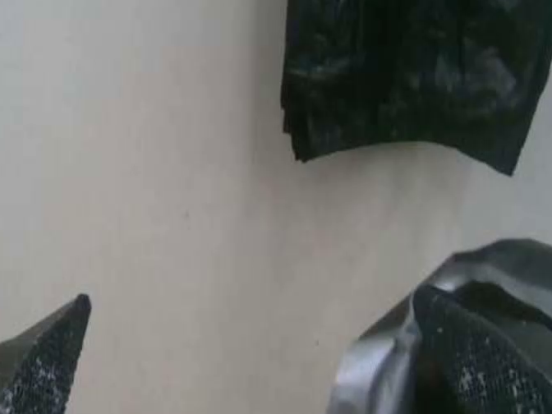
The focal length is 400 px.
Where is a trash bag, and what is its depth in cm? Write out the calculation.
Location: (405, 54)
Opposite edges: (285, 53), (548, 71)
Size in the image = √((548 - 285)² + (71 - 53)²) = 264 px
Physical size ≈ 27.2 cm
Distance from the camera = focal length × physical size / size in the image = 400 × 27.2 / 264 = 41.2 cm
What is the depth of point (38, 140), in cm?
46.7
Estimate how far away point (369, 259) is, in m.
0.57
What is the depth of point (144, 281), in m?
0.55
